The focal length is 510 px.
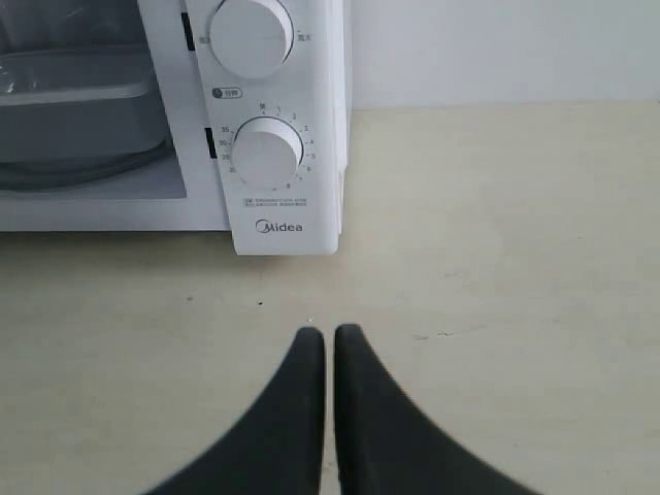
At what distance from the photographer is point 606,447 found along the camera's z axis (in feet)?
0.899

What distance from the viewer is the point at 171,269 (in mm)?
415

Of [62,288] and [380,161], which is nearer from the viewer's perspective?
[62,288]

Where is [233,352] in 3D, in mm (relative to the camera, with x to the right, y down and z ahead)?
(-63, 84, 340)

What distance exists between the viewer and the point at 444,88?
604mm

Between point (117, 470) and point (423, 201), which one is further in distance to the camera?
point (423, 201)

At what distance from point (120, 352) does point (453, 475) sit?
0.329 metres

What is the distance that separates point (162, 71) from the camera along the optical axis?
1.025 ft

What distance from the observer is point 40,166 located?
1.240ft

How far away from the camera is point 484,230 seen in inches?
17.10

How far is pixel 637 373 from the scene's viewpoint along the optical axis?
31.1 centimetres

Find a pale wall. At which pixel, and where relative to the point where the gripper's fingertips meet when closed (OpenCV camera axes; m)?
[495,52], offset (0.186, -0.229, 0.454)

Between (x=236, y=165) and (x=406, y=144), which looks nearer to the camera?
(x=236, y=165)

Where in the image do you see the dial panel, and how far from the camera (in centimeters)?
[325,206], 36.3 centimeters

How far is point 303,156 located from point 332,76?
5.4 centimetres

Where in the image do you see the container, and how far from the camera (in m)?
(83, 102), 0.356 m

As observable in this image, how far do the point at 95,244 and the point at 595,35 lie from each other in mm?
553

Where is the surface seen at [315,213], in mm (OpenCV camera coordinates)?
(-10, -9, 364)

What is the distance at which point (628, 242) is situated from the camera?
0.411 m

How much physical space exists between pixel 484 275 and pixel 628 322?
9.7cm
